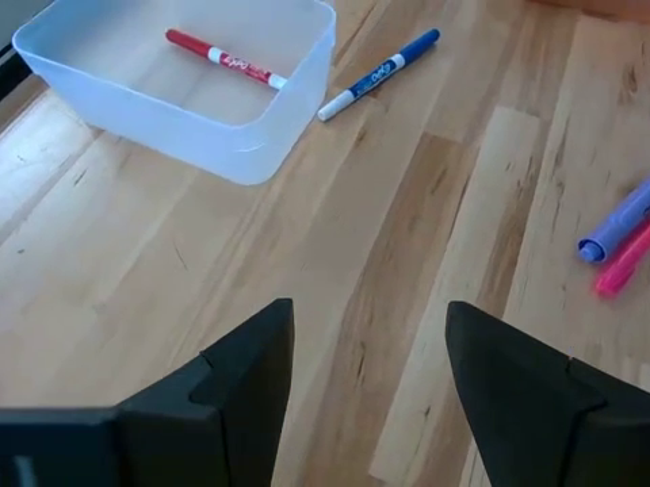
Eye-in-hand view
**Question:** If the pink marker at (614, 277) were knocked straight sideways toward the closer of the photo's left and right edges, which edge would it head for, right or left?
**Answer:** right

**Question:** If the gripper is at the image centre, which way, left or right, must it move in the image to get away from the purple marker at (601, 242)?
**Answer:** left

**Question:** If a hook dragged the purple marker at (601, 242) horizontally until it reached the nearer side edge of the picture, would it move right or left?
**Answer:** right

